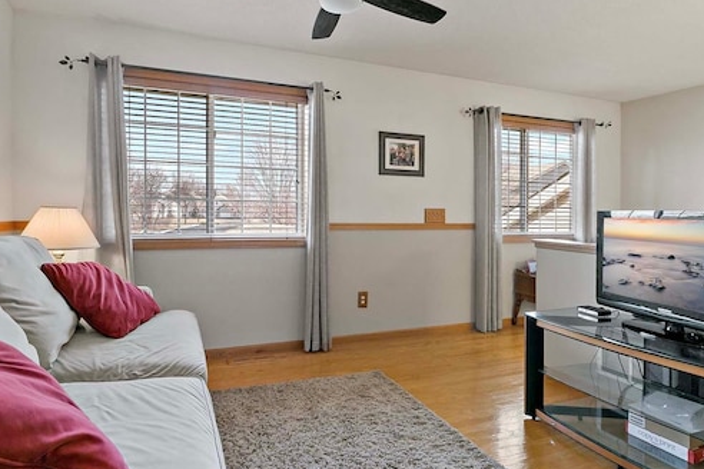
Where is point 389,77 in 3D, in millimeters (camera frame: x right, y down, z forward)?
(324, -1382, 3712)

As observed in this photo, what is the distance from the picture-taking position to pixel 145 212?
2980 millimetres

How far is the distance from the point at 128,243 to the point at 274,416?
5.00 ft

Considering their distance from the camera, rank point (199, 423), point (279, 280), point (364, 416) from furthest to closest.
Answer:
point (279, 280) → point (364, 416) → point (199, 423)

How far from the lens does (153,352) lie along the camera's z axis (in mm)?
1728

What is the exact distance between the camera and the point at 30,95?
261cm

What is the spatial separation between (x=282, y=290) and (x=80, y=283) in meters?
1.64

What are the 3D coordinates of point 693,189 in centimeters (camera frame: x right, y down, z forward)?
(338, -46, 447)

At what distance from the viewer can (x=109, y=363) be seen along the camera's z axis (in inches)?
63.0

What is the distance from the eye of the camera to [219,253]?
124 inches

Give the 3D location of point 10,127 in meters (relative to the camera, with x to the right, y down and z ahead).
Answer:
(-2.22, -0.69, 2.56)

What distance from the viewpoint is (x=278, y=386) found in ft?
8.65

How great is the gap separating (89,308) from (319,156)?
6.44 ft

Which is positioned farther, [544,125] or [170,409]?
[544,125]

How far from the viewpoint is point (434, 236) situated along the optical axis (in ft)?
13.0

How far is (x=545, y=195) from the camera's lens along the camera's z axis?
4.59 metres

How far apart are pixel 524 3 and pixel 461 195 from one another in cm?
178

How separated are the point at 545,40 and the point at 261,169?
92.4 inches

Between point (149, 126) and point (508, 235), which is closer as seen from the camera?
point (149, 126)

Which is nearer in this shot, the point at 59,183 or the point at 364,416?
the point at 364,416

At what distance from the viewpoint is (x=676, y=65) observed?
3775 millimetres

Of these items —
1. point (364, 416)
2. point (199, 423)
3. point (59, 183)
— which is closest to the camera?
point (199, 423)

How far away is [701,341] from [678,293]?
8.0 inches
